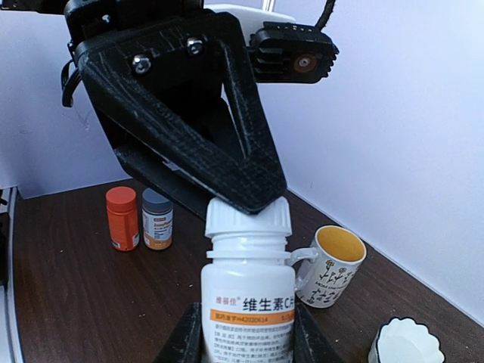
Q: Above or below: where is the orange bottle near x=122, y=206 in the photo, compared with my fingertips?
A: above
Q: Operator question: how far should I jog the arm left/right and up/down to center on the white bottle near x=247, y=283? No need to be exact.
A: left 0 cm / up 3 cm
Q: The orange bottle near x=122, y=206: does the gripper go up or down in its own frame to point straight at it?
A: down
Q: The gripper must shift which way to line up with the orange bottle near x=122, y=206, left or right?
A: left
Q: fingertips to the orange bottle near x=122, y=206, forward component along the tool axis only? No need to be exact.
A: 26 cm
